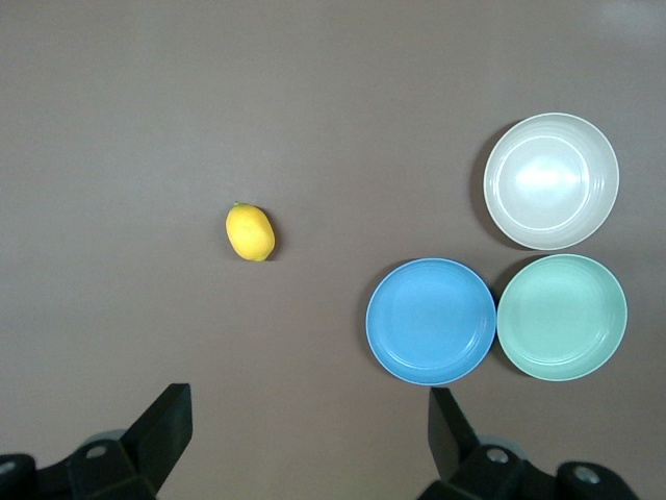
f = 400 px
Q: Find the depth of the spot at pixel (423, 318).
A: ~62.8 centimetres
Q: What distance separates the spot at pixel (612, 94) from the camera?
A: ~59.4 centimetres
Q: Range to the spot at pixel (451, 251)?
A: ~62.2 centimetres
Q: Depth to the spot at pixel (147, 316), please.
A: ~64.0 centimetres
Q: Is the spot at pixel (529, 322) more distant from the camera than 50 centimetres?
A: yes
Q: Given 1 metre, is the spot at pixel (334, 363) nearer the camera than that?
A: yes
